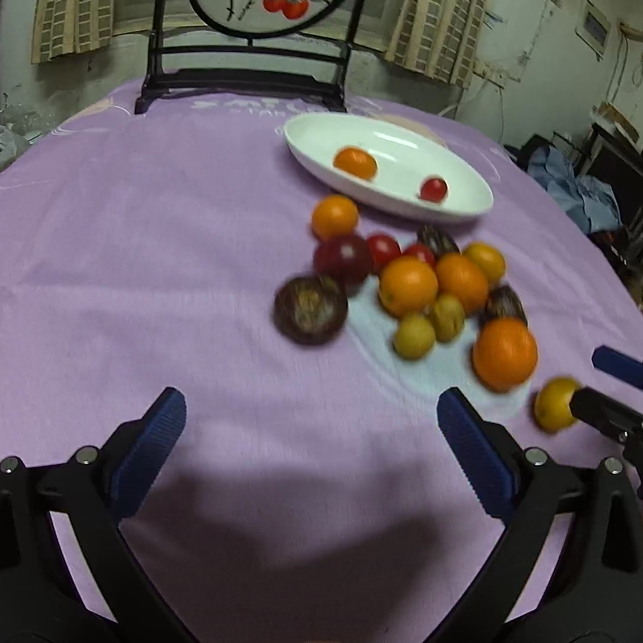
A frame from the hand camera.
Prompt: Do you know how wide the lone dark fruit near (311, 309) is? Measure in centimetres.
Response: around 4.1 centimetres

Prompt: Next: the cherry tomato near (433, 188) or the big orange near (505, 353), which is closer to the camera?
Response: the big orange

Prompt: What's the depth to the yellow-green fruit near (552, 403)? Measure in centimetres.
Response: around 14.9 centimetres

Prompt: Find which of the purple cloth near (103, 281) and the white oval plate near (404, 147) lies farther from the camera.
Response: the white oval plate

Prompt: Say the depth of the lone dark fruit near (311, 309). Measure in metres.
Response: around 0.169 metres

